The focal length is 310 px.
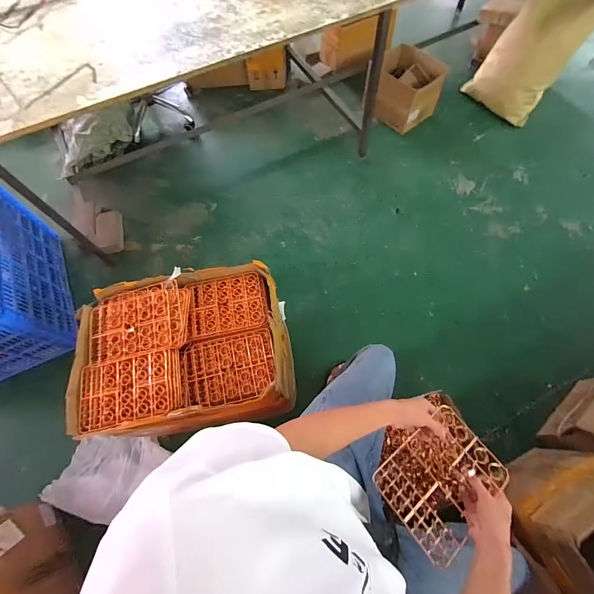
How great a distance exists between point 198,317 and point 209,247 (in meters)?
0.649

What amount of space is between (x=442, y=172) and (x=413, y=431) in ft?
4.479

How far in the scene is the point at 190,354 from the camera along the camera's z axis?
33.88 inches

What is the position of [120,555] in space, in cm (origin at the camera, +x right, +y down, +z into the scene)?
(-9.6, 14.0, 16.6)

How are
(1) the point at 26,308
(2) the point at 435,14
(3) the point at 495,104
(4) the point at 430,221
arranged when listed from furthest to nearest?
(2) the point at 435,14 > (3) the point at 495,104 > (4) the point at 430,221 > (1) the point at 26,308

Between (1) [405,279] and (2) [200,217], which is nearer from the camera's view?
(1) [405,279]

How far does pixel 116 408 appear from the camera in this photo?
753mm

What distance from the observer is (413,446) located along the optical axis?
1.916 feet

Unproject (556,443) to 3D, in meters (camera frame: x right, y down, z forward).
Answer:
(0.812, 0.459, 0.960)

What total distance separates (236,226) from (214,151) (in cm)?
46.4

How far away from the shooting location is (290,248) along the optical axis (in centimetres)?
142.3

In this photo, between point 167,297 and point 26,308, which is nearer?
point 167,297

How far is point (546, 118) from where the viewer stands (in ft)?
4.783

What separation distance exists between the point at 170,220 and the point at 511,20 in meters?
1.868

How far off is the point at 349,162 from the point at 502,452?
1.396 meters

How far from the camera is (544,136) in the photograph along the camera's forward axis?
1.470 meters

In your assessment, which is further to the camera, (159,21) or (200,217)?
(200,217)

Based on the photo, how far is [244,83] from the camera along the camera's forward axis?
1724 mm

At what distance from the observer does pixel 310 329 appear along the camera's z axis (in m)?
1.300

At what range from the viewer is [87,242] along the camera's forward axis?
4.194ft

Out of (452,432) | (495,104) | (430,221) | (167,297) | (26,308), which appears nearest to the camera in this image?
(452,432)

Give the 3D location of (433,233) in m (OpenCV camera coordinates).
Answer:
(0.649, -0.301, 1.452)

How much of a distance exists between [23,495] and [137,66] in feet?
6.216
